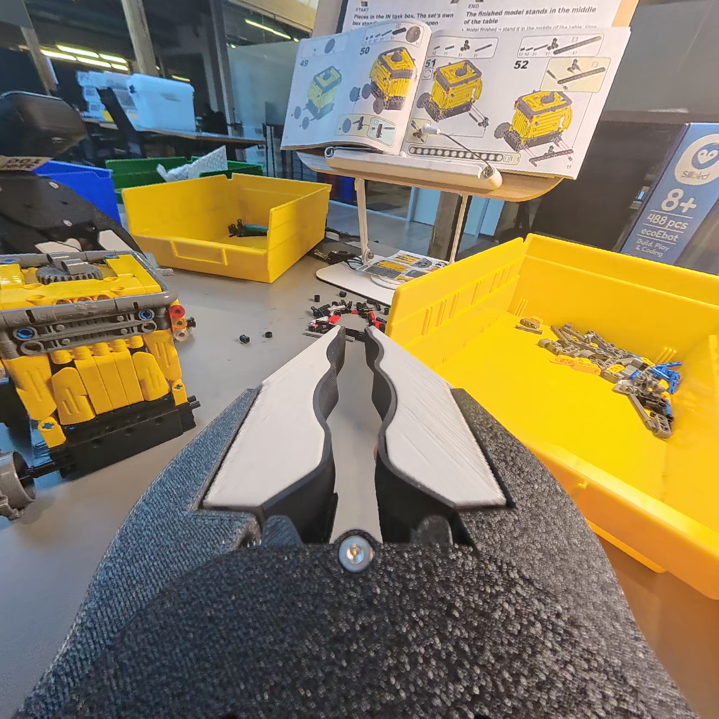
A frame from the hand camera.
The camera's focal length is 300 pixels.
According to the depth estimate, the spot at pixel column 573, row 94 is 28.9 centimeters from the camera.
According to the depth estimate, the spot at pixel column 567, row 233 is 190.1 centimeters from the camera.
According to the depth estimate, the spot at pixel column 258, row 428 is 8.1 centimeters from the camera.
